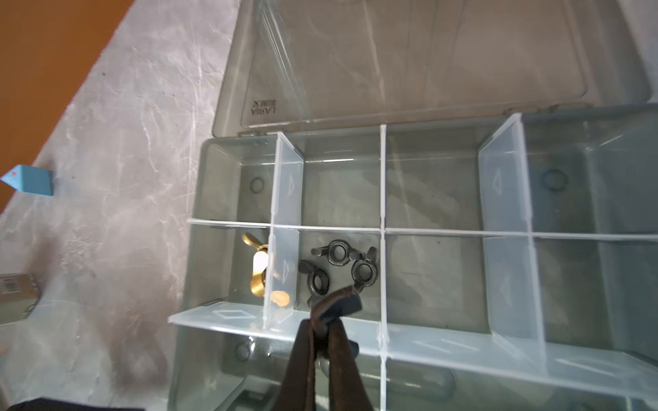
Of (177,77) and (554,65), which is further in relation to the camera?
(177,77)

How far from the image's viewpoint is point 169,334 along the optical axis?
228mm

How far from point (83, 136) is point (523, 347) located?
0.493m

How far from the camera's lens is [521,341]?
124mm

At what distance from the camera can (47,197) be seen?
1.012 feet

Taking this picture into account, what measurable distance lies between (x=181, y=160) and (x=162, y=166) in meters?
0.027

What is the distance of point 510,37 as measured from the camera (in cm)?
19.0

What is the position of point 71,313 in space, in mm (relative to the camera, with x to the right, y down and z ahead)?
(-288, 123, 265)

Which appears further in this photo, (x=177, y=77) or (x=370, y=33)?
(x=177, y=77)

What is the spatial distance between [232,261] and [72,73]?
14.09 inches

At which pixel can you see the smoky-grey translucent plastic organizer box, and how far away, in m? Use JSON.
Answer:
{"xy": [213, 185], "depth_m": 0.202}

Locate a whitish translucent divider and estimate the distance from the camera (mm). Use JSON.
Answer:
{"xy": [285, 271], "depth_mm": 174}

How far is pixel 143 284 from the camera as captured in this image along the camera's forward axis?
0.806ft

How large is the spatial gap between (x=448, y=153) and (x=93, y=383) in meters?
0.407

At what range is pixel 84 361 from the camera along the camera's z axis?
9.79 inches

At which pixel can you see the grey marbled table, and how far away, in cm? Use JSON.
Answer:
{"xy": [124, 142], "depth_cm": 28.8}

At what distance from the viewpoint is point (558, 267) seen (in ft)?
0.515

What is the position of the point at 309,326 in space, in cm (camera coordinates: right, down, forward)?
(-0.5, 4.5, 8.7)

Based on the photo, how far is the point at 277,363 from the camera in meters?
0.195

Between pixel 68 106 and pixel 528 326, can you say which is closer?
pixel 528 326
